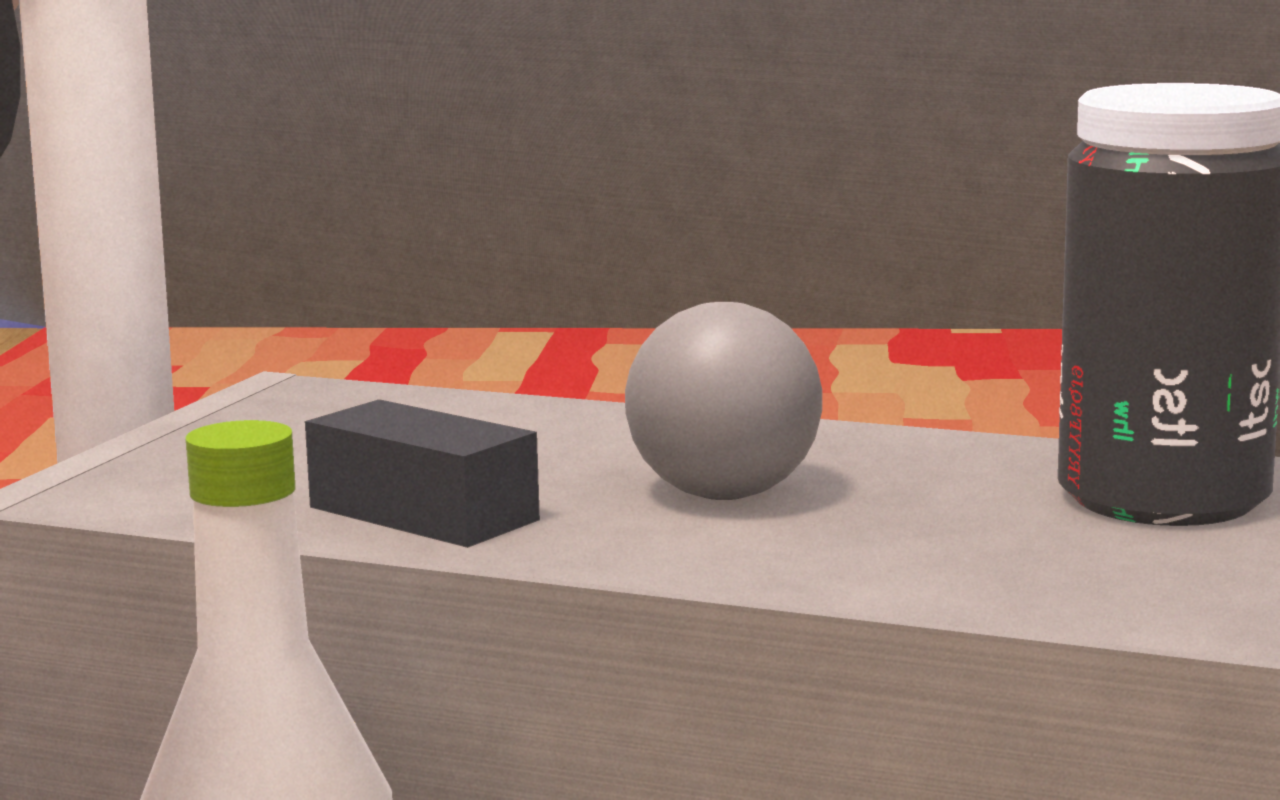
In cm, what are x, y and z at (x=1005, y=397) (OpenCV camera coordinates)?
(30.7, -0.2, 181.3)

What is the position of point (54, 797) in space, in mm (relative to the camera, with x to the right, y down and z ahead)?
(-203, 138, 747)

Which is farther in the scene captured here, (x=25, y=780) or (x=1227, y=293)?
(x=25, y=780)

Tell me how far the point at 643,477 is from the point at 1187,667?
23.2cm

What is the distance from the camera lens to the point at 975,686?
61.1 centimetres

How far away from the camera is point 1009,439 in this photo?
2.616 feet

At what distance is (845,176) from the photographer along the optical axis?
4059 millimetres

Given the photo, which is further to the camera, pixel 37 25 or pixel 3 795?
pixel 37 25

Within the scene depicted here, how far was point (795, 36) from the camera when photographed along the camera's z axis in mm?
4055

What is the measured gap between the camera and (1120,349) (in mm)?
683

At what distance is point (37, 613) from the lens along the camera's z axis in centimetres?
73.0

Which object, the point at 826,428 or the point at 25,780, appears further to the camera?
the point at 826,428

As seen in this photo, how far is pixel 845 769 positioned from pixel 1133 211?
0.20 meters

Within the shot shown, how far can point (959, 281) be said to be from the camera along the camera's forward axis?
13.018 ft

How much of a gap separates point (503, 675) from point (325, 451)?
4.21 inches

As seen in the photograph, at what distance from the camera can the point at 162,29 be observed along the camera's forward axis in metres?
5.03

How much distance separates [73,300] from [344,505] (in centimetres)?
23.3
